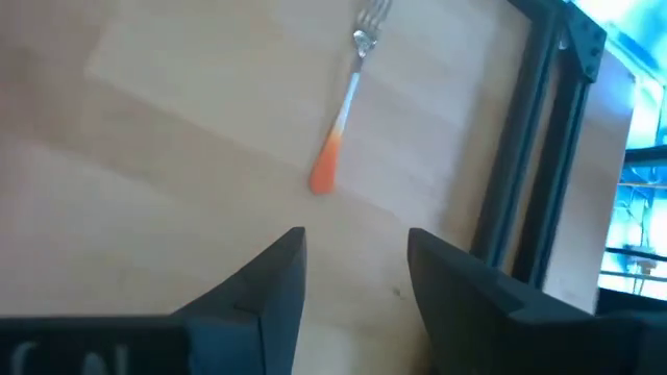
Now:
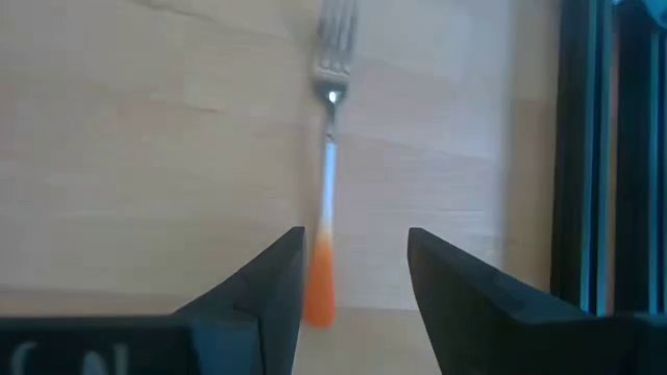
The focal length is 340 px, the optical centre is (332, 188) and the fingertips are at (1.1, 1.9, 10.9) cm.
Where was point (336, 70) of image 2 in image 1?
[372, 25]
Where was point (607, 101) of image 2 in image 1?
[540, 113]
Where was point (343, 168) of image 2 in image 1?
[360, 96]
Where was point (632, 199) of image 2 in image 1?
[543, 186]
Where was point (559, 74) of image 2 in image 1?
[515, 85]
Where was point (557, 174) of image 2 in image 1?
[497, 153]
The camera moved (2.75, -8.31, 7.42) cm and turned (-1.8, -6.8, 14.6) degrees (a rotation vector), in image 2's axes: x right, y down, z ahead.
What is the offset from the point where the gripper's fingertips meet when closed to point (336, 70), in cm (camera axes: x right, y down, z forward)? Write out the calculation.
Same point in image 1: (372, 25)
Lens distortion: small
With the camera's turn undone = (372, 25) rotated by (1.8, 6.8, -14.6) degrees = (369, -1)
Shift in y = -1 − 70 = -71 px
Pixels from centre = -1 − 188 = -189 px
Depth = (focal length × move down − pixels from centre × move ahead) / shift = (340 × (-8.31) − (-189) × 7.42) / (-71) = (-2825.4 − (-1402.38)) / (-71) = -1423.02 / (-71) = 20.0 cm
Right of the camera = (x − centre x) × depth / focal length = (336 − 332) × 20.0 / 340 = 0.2 cm
Down from the camera = (y − centre y) × depth / focal length = (70 − 188) × 20.0 / 340 = -6.9 cm
Offset = (right, down, depth) − fingertips = (0.2, -6.9, 20.0) − (1.1, 1.9, 10.9) = (-0.9, -8.8, 9.1) cm
Between the fingers? no
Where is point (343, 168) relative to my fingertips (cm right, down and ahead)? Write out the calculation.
Same point in image 1: (360, 96)
Lens distortion: small
With the camera's turn undone = (360, 96) rotated by (1.8, 6.8, -14.6) degrees = (375, 74)
Shift in y = 74 − 168 = -94 px
Pixels from centre = 74 − 188 = -114 px
Depth = (focal length × move down − pixels from centre × move ahead) / shift = (340 × (-8.31) − (-114) × 7.42) / (-94) = (-2825.4 − (-845.88)) / (-94) = -1979.52 / (-94) = 21.1 cm
Right of the camera = (x − centre x) × depth / focal length = (343 − 332) × 21.1 / 340 = 0.7 cm
Down from the camera = (y − centre y) × depth / focal length = (168 − 188) × 21.1 / 340 = -1.2 cm
Offset = (right, down, depth) − fingertips = (0.7, -1.2, 21.1) − (1.1, 1.9, 10.9) = (-0.4, -3.1, 10.2) cm
Between the fingers? no
